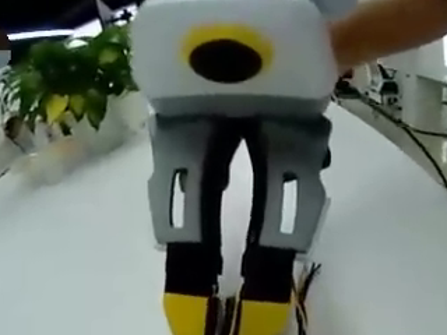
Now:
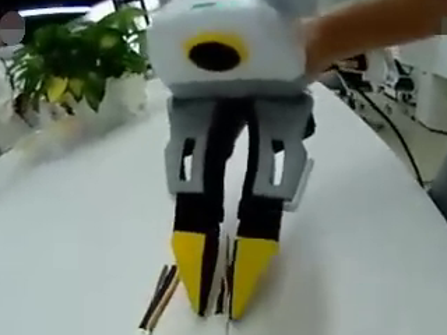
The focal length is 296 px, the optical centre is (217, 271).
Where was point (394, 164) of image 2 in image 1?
[418, 175]
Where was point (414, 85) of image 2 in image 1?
[398, 89]
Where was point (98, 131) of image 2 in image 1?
[102, 150]
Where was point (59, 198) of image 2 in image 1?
[69, 226]
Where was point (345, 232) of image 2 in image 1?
[398, 250]
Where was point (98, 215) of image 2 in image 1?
[122, 244]
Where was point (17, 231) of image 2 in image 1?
[25, 263]
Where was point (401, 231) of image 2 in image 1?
[446, 244]
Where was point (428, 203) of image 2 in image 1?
out of view
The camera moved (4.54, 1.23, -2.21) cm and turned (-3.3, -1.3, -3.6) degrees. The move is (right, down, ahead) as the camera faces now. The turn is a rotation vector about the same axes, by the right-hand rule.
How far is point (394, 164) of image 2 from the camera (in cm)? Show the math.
Match in image 1: (418, 175)
Lens distortion: too large to triangulate
Depth by eye ≈ 29.5 cm
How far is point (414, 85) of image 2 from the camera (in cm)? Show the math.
Match in image 1: (398, 89)
Lens distortion: too large to triangulate
Depth by eye ≈ 241.2 cm
